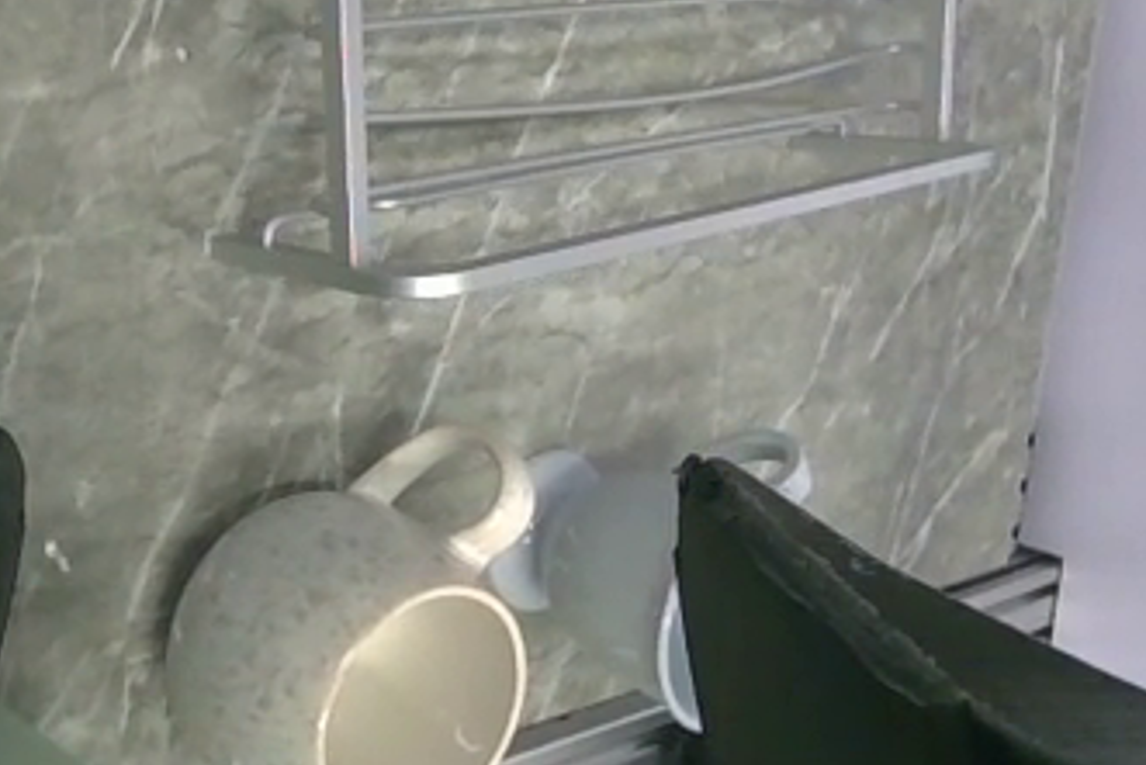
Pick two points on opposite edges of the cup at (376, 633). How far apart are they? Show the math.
Physical size ≈ 10.2 cm
Opposite edges: (175, 626), (521, 639)
Apparent size = √((521 − 175)² + (639 − 626)²) = 346 px
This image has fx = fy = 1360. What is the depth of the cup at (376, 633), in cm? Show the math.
Distance from the camera = focal length × physical size ÷ apparent size = 1360 × 10.2 ÷ 346 = 40.1 cm
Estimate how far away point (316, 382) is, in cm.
44.8
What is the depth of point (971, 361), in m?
0.736
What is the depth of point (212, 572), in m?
0.403
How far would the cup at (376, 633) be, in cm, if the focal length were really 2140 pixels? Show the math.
Distance from the camera = focal length × physical size ÷ apparent size = 2140 × 10.2 ÷ 346 = 63.1 cm
